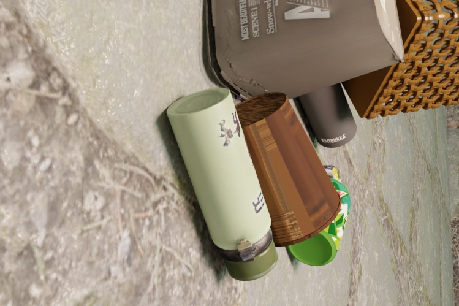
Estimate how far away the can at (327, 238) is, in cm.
94.1
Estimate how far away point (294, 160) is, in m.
0.69
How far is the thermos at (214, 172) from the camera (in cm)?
66.5
